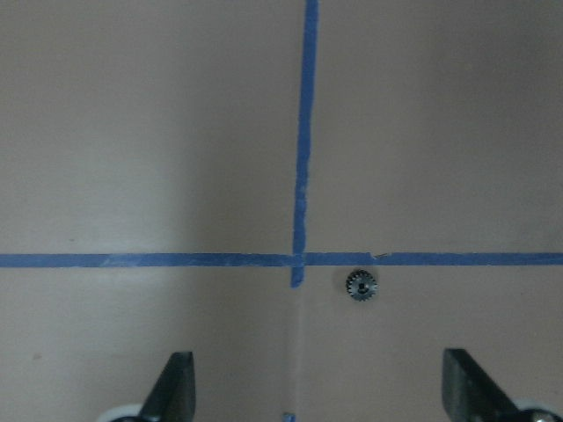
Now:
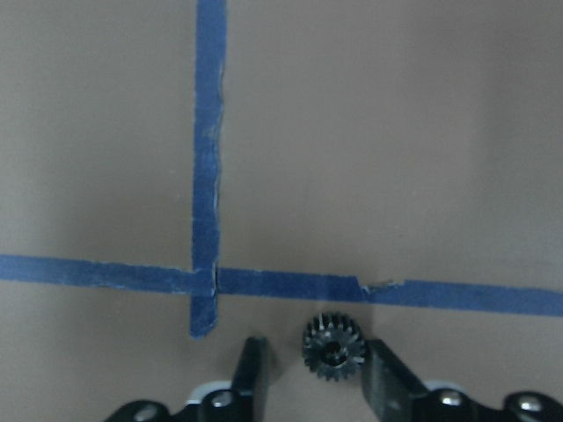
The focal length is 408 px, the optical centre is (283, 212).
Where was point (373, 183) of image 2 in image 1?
[376, 209]
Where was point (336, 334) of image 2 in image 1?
[362, 279]
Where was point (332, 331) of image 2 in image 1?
[360, 278]
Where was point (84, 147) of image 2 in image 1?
[241, 198]
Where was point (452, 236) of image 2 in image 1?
[411, 231]
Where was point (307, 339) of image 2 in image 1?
[348, 283]
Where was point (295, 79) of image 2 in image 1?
[340, 164]
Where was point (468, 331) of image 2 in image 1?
[421, 275]
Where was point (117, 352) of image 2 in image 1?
[254, 298]
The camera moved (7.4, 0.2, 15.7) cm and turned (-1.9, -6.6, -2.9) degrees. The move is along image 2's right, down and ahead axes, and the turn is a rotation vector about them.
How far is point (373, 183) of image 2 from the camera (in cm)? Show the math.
Same point in image 1: (376, 209)
Lens distortion: small
With the camera's turn undone = (376, 209) rotated by (1.9, 6.6, 2.9) degrees = (427, 201)
Parallax in x = 427 − 373 = 54 px
Pixels from centre = 427 − 283 = 144 px
Depth = (focal length × move right − pixels from centre × move ahead) ÷ parallax = (408 × 7.4 − 144 × 15.7) ÷ 54 = (3019.2 − 2260.8) ÷ 54 = 758.4 ÷ 54 = 14.0 cm
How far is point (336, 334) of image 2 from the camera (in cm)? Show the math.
Same point in image 1: (362, 279)
Lens distortion: small
With the camera's turn undone = (362, 279) rotated by (1.9, 6.6, 2.9) degrees = (408, 272)
Parallax in x = 408 − 336 = 72 px
Pixels from centre = 408 − 283 = 125 px
Depth = (focal length × move right − pixels from centre × move ahead) ÷ parallax = (408 × 7.4 − 125 × 15.7) ÷ 72 = (3019.2 − 1962.5) ÷ 72 = 1056.7 ÷ 72 = 14.7 cm
